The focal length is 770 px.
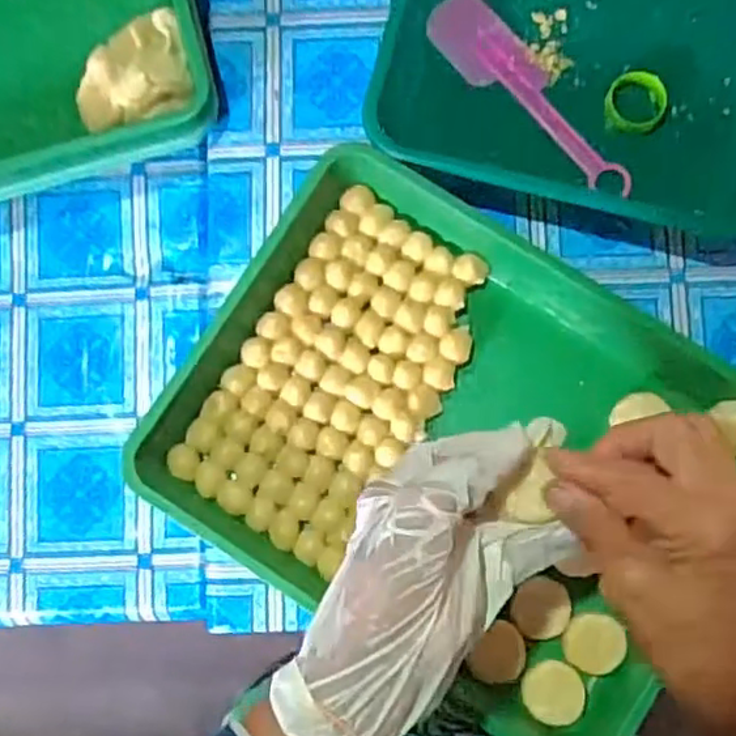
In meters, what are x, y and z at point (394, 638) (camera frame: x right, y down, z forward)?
(0.011, 0.115, 0.321)

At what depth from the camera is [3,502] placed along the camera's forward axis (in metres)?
0.580

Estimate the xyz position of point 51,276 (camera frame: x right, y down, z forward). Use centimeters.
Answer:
(-24.3, -7.0, 60.7)

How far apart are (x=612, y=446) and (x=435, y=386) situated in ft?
0.575

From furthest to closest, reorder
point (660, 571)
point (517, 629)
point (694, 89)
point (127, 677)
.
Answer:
point (127, 677), point (694, 89), point (517, 629), point (660, 571)

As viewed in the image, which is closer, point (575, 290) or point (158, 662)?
point (575, 290)

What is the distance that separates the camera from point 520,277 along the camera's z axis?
1.745 ft

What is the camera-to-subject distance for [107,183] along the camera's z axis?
0.611 metres

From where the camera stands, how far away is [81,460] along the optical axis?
583mm

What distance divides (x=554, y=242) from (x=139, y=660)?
3.805 ft

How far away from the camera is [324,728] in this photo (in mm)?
312

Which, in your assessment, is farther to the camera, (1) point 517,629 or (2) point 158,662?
(2) point 158,662

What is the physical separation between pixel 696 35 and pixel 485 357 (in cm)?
28.4

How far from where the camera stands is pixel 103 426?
59.0cm

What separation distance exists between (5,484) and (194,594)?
165 millimetres

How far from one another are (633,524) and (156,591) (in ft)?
1.199

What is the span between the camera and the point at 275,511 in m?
0.519

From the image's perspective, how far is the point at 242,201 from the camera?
57.1 centimetres

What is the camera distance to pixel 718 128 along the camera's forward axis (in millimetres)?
552

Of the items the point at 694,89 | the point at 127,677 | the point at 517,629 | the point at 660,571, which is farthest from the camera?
the point at 127,677

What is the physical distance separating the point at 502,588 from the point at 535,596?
129 millimetres

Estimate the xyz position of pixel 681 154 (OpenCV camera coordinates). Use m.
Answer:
(0.225, -0.152, 0.558)

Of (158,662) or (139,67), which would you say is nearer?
(139,67)
